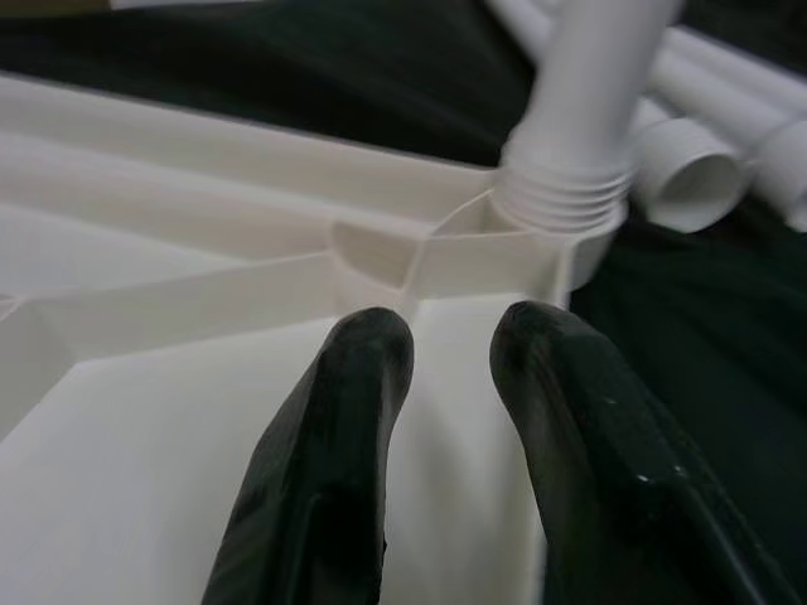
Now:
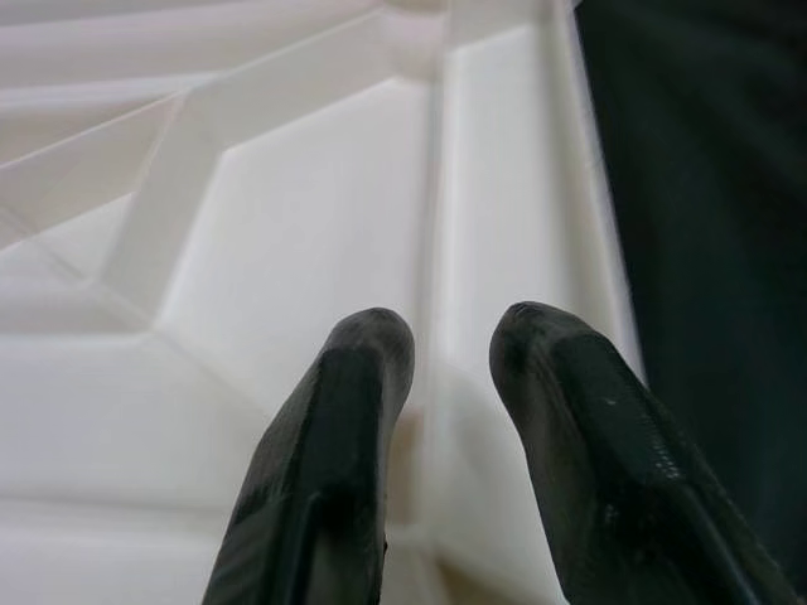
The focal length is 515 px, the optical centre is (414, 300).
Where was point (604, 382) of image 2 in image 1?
on the gripper
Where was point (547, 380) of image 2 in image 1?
on the gripper
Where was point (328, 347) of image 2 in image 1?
on the gripper
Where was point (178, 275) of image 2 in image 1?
out of view
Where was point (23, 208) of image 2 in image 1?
out of view
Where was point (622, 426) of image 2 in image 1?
on the gripper
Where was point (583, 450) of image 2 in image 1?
on the gripper
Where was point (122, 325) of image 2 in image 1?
out of view
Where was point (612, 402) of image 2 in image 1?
on the gripper
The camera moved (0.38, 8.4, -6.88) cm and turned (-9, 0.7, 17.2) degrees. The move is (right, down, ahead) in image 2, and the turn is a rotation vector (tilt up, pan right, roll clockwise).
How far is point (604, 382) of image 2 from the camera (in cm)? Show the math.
Same point in image 1: it moves with the camera, so can't triangulate
Depth by eye ≈ 6.6 cm
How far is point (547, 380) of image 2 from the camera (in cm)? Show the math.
Same point in image 1: it moves with the camera, so can't triangulate
Depth by eye ≈ 7.1 cm
